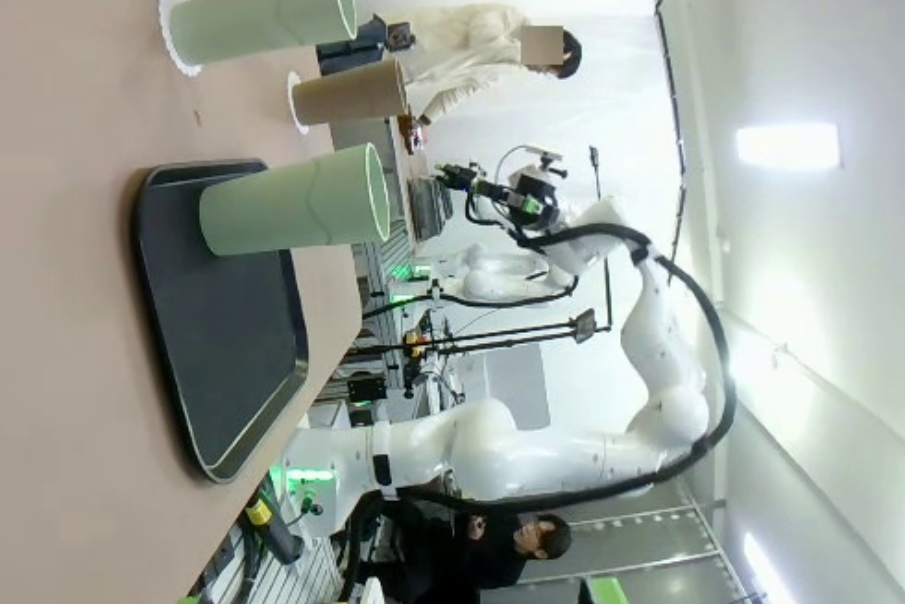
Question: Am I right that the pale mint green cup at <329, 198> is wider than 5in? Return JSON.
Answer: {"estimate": false}

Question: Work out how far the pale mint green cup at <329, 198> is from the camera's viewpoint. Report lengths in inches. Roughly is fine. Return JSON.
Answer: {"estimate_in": 21}

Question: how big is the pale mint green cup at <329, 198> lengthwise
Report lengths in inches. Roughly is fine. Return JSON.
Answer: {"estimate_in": 7}

